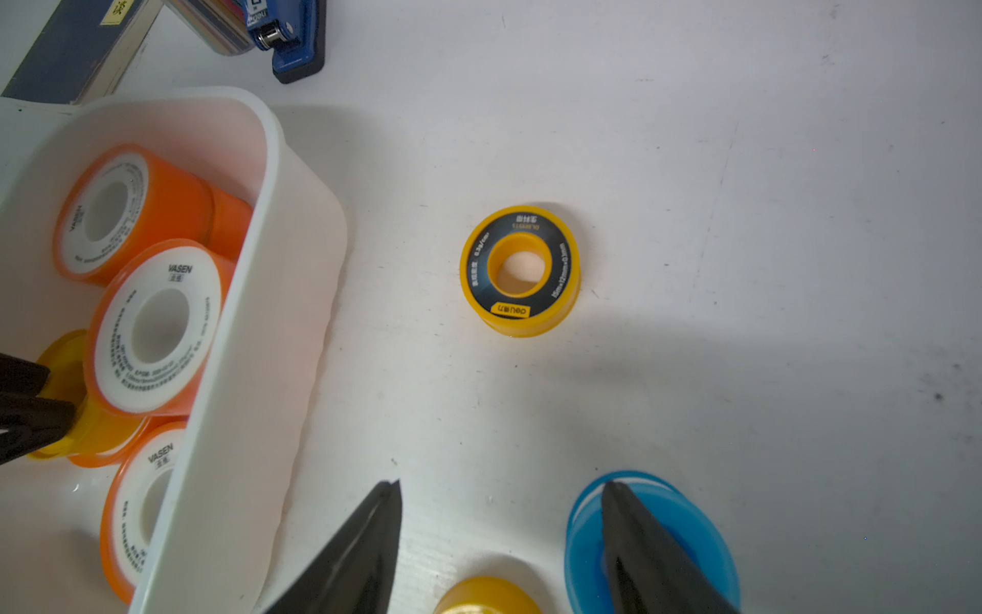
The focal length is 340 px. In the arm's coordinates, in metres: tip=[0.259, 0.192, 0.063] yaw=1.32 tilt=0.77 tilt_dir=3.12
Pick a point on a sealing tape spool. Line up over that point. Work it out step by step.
Sealing tape spool: at (519, 312)
Spot straight below the gripper: (525, 468)
Offset right in the picture ≈ 0.001 m
Offset up in the picture ≈ 0.061 m
Picture right, in the arm's axes = (cos(yaw), sin(yaw)) = (cos(1.32), sin(1.32)) = (0.248, 0.969)
Picture up, in the arm's axes = (-sin(yaw), cos(yaw)) = (-0.969, 0.248)
Move = offset right × picture right + offset up × picture up = 0.001 × (0.248, 0.969) + 0.061 × (-0.969, 0.248) = (-0.059, 0.016) m
Target = tip + move = (0.259, 0.192) + (-0.059, 0.016) = (0.200, 0.208) m
Distance to move = √((-0.059)² + 0.016²) = 0.061 m
Lined up before moving (within 0.02 m)? 0.061 ≥ 0.02, so no
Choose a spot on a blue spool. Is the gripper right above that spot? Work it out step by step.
Blue spool: at (680, 517)
Spot straight below the gripper: (525, 468)
Offset right in the picture ≈ 0.055 m
Offset up in the picture ≈ -0.009 m
Picture right, in the arm's axes = (cos(yaw), sin(yaw)) = (cos(1.32), sin(1.32)) = (0.248, 0.969)
Picture up, in the arm's axes = (-sin(yaw), cos(yaw)) = (-0.969, 0.248)
Move = offset right × picture right + offset up × picture up = 0.055 × (0.248, 0.969) + (-0.009) × (-0.969, 0.248) = (0.022, 0.051) m
Target = tip + move = (0.259, 0.192) + (0.022, 0.051) = (0.281, 0.243) m
Distance to move = √(0.022² + 0.051²) = 0.056 m
Lined up (within 0.02 m)? 0.056 ≥ 0.02, so no
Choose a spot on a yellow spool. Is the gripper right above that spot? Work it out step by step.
Yellow spool: at (100, 431)
Spot straight below the gripper: (525, 468)
Offset right in the picture ≈ -0.197 m
Offset up in the picture ≈ 0.012 m
Picture right, in the arm's axes = (cos(yaw), sin(yaw)) = (cos(1.32), sin(1.32)) = (0.248, 0.969)
Picture up, in the arm's axes = (-sin(yaw), cos(yaw)) = (-0.969, 0.248)
Move = offset right × picture right + offset up × picture up = -0.197 × (0.248, 0.969) + 0.012 × (-0.969, 0.248) = (-0.060, -0.188) m
Target = tip + move = (0.259, 0.192) + (-0.060, -0.188) = (0.199, 0.004) m
Distance to move = √((-0.060)² + (-0.188)²) = 0.197 m
Lined up (within 0.02 m)? 0.197 ≥ 0.02, so no
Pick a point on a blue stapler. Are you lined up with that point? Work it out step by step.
Blue stapler: at (284, 24)
Spot straight below the gripper: (525, 468)
Offset right in the picture ≈ -0.144 m
Offset up in the picture ≈ 0.241 m
Picture right, in the arm's axes = (cos(yaw), sin(yaw)) = (cos(1.32), sin(1.32)) = (0.248, 0.969)
Picture up, in the arm's axes = (-sin(yaw), cos(yaw)) = (-0.969, 0.248)
Move = offset right × picture right + offset up × picture up = -0.144 × (0.248, 0.969) + 0.241 × (-0.969, 0.248) = (-0.269, -0.080) m
Target = tip + move = (0.259, 0.192) + (-0.269, -0.080) = (-0.010, 0.112) m
Distance to move = √((-0.269)² + (-0.080)²) = 0.281 m
Lined up (within 0.02 m)? 0.281 ≥ 0.02, so no
